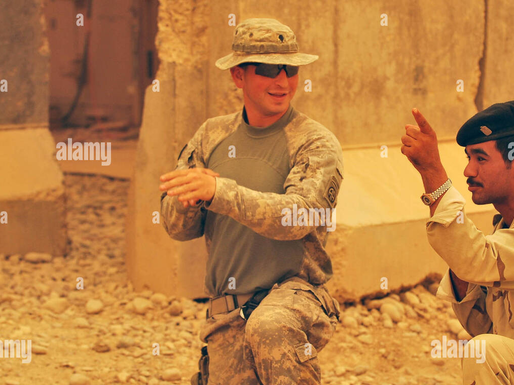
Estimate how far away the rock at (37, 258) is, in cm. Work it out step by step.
Endpoints: (23, 256), (52, 259)
True size ≈ 21.9 cm
Apparent size = √((52 − 23)² + (259 − 256)²) = 29 px
Focal length ≈ 800 px
Depth = focal length × true size ÷ apparent size = 800 × 21.9 ÷ 29 = 604.1 cm
